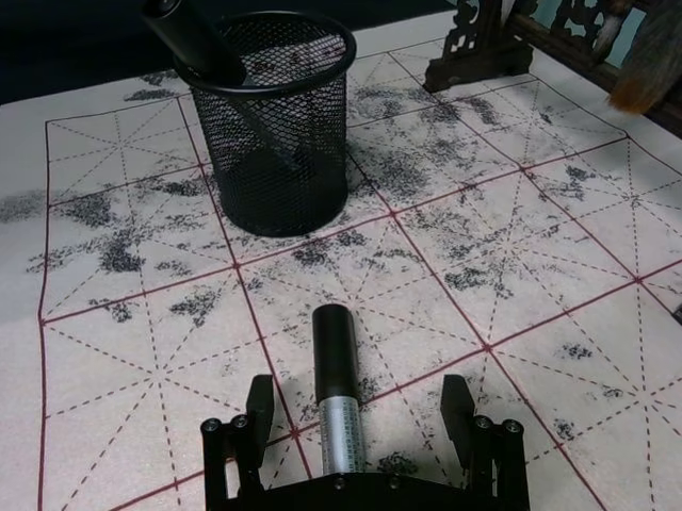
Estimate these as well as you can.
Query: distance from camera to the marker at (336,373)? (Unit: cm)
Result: 18.0 centimetres
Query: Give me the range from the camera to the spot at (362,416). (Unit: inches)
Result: 7.3 inches
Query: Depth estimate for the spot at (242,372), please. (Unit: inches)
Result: 7.8 inches
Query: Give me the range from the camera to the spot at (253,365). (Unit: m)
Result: 0.201 metres
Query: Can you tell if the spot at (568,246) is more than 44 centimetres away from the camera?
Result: no
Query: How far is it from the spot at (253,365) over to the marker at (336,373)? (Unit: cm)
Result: 4.5 centimetres
